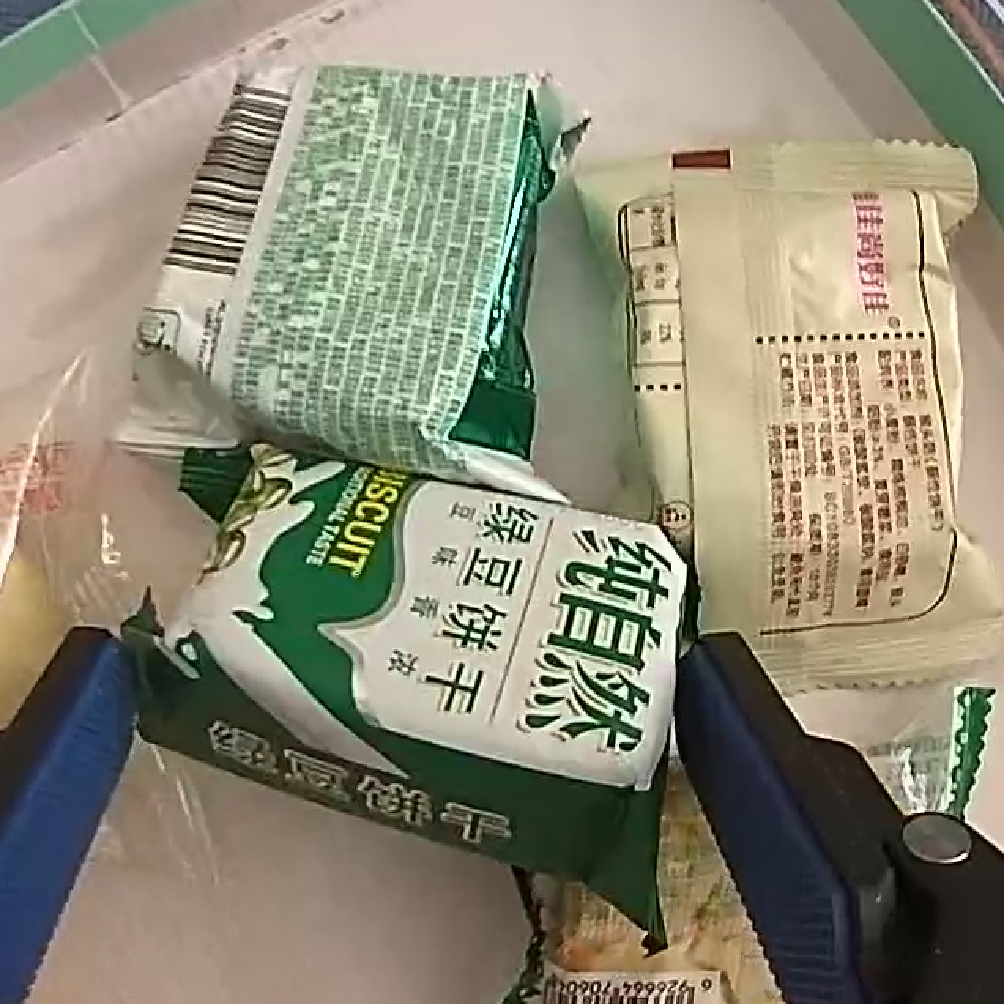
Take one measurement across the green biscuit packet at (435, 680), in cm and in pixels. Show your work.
Actual span ≈ 4.5 cm
Opposite edges: (381, 823), (506, 494)
Apparent span = √((506 − 381)² + (823 − 494)²) = 352 px
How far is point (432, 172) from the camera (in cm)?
13.9
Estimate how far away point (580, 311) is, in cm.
15.2
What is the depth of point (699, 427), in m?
0.131
